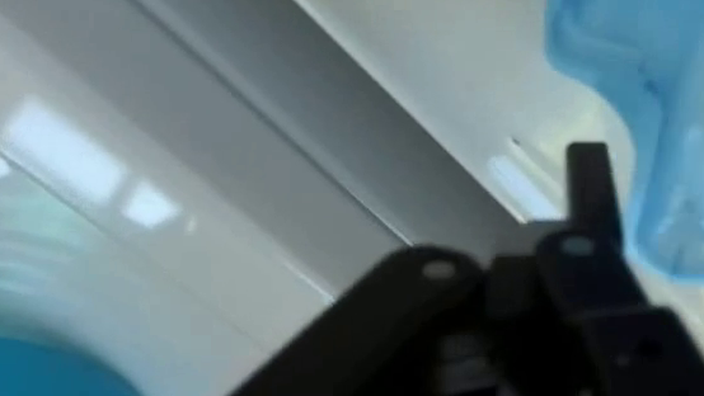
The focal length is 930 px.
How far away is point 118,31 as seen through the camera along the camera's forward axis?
25.2 centimetres

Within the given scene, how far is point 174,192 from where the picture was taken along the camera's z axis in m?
0.261

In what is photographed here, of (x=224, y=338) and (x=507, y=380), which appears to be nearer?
(x=507, y=380)

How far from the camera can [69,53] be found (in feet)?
0.790

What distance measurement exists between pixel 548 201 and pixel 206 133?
9.5 centimetres

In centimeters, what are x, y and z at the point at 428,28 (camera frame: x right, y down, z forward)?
(1.6, -3.6, 19.8)

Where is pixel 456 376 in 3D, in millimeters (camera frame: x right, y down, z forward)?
(13, 22, 118)

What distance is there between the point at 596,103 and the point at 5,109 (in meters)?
0.148

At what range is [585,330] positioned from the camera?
98 mm

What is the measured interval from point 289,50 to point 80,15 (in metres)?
0.058

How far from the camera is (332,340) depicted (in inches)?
4.27

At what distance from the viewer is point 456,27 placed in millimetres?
197

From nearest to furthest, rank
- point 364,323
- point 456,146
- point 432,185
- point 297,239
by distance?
point 364,323, point 456,146, point 297,239, point 432,185

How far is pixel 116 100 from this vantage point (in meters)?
0.247

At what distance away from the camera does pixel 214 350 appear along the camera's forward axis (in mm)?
314

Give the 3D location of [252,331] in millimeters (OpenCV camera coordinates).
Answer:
(-29, 40, 301)

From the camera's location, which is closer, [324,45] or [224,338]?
[324,45]

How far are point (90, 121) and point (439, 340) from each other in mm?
161

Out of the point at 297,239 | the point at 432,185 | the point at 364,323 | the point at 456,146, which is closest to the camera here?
the point at 364,323

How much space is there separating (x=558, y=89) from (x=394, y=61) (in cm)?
3.7

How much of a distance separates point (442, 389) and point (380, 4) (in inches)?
4.01

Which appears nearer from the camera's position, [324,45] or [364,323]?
[364,323]

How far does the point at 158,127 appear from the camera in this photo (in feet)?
0.829
